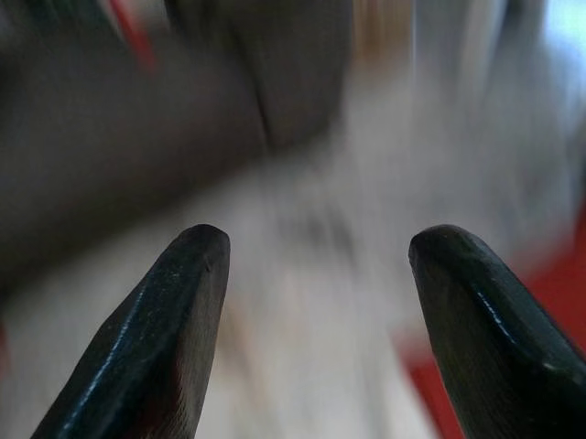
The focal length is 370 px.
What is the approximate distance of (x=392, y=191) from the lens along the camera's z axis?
79.3cm

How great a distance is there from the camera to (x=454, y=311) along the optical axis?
0.077 m

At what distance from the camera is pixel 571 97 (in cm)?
81.0

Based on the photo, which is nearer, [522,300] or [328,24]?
[522,300]

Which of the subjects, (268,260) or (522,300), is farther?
(268,260)

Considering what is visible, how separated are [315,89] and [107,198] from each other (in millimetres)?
509

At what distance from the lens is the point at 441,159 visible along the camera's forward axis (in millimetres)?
808

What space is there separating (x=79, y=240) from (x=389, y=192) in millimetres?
698

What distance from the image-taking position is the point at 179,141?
2.501ft

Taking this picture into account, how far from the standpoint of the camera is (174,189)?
854mm

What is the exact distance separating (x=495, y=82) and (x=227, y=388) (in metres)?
0.880

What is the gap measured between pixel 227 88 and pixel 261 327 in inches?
19.08

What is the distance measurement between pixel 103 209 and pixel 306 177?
447 mm

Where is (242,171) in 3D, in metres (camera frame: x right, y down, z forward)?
(-0.126, -0.107, 0.876)

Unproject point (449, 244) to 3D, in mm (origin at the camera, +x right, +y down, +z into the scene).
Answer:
(35, 7, 84)

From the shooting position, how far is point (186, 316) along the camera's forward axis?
63 millimetres

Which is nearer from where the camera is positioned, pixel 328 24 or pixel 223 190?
pixel 328 24

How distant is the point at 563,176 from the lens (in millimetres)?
772

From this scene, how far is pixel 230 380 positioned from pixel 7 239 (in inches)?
20.90

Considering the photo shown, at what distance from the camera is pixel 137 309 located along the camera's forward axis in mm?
61

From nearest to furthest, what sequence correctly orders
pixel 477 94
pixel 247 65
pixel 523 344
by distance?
pixel 523 344
pixel 247 65
pixel 477 94

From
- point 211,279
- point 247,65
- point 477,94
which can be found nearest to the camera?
point 211,279

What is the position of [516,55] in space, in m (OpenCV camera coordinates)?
(0.520, -0.378, 0.860)
